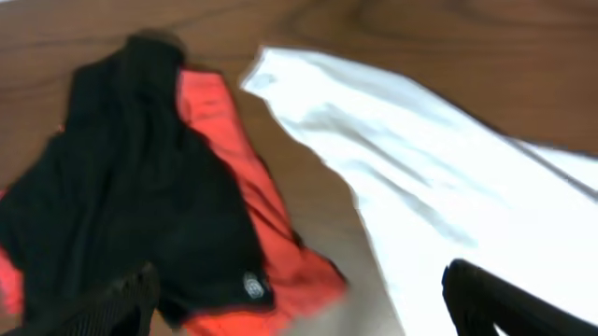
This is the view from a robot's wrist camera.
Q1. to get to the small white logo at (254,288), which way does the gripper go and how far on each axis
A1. 2.1 inches left, 8.3 inches down and 7.3 inches forward in the hand's frame.

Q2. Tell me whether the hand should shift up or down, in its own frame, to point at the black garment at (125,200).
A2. To aim directly at the black garment at (125,200), the end effector must shift, in its own frame, down.

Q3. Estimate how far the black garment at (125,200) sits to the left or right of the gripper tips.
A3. From here, 9.0 inches left.

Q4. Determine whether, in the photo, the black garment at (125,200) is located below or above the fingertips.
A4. In the photo, the black garment at (125,200) is above the fingertips.

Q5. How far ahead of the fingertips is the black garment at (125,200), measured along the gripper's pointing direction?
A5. 10.4 inches.

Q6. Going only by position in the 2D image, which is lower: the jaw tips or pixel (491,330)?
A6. In the 2D image, pixel (491,330) appears lower than the jaw tips.

